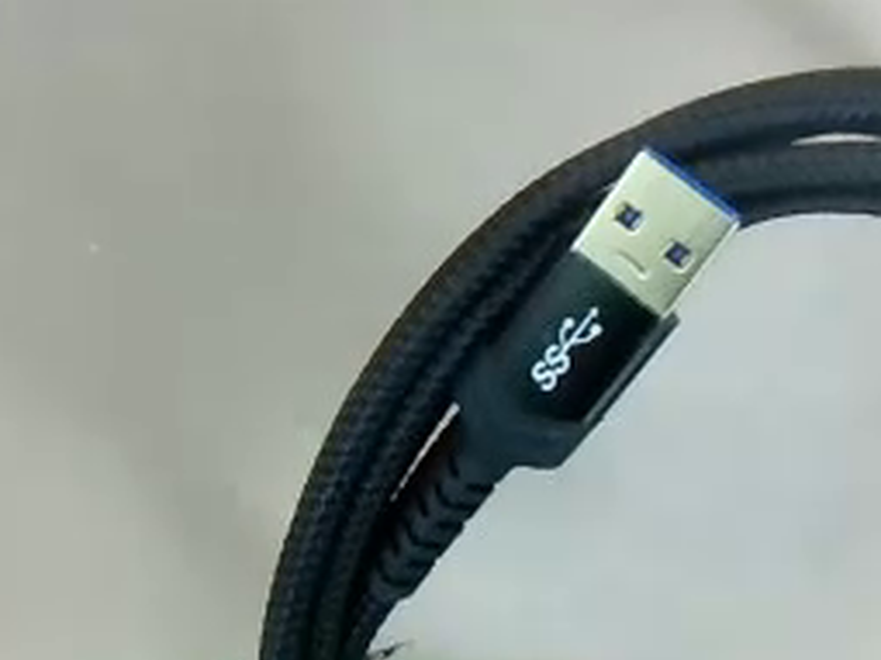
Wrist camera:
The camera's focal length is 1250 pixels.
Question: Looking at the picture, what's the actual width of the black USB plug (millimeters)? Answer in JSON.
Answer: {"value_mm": 13}

